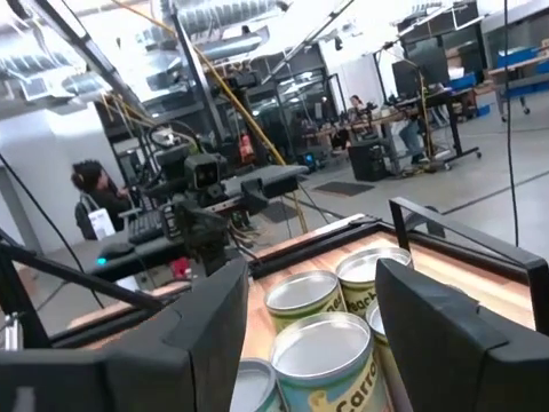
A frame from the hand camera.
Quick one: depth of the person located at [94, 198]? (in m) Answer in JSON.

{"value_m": 3.49}

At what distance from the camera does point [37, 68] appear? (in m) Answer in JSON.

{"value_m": 3.99}

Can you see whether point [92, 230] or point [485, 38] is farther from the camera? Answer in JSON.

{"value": "point [485, 38]"}

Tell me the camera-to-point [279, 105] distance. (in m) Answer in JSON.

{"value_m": 5.05}

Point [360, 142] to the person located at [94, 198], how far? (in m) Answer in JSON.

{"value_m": 3.14}

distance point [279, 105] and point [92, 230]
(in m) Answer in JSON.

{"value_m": 2.86}

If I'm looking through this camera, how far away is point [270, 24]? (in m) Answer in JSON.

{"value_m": 4.91}

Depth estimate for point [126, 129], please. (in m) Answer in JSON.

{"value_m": 4.85}

